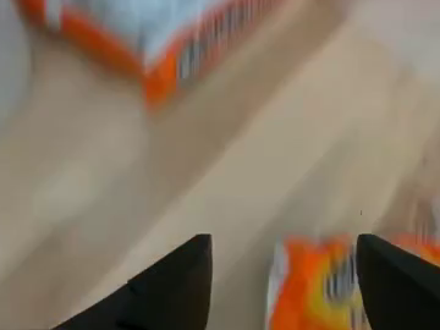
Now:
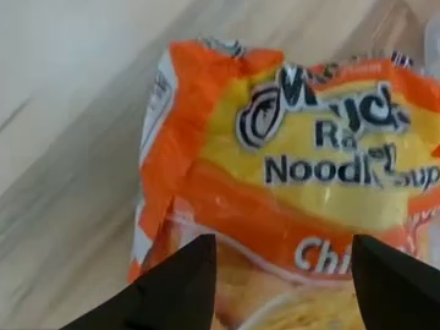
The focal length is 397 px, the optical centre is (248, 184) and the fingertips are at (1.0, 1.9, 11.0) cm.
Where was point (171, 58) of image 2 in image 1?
[285, 252]
